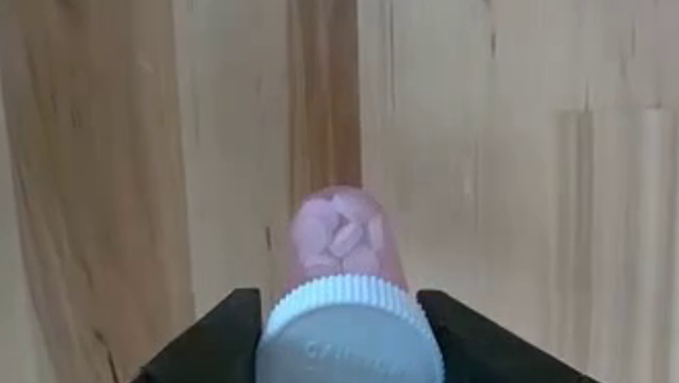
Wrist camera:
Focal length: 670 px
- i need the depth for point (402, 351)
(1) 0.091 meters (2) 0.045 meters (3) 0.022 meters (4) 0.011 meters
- (1)
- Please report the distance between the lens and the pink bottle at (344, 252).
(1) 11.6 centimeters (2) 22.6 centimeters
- (1)
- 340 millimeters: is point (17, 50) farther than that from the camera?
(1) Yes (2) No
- (2)
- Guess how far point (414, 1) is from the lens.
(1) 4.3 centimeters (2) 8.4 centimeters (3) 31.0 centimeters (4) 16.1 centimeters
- (4)
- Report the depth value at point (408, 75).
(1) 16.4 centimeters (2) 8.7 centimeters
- (1)
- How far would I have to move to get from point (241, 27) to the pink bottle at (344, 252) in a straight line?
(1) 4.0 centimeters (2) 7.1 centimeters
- (2)
